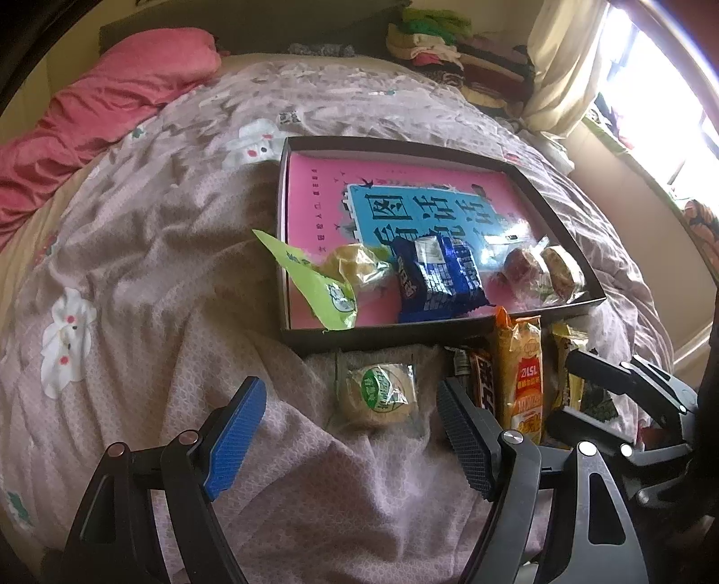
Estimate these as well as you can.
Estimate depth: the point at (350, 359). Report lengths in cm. 15.4 cm
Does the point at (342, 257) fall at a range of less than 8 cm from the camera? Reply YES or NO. NO
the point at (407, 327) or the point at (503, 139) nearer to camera The point at (407, 327)
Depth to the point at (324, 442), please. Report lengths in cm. 11.5 cm
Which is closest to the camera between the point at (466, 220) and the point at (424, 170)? The point at (466, 220)
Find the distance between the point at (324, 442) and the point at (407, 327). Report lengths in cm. 7.4 cm
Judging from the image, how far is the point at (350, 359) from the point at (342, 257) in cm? 6.0 cm
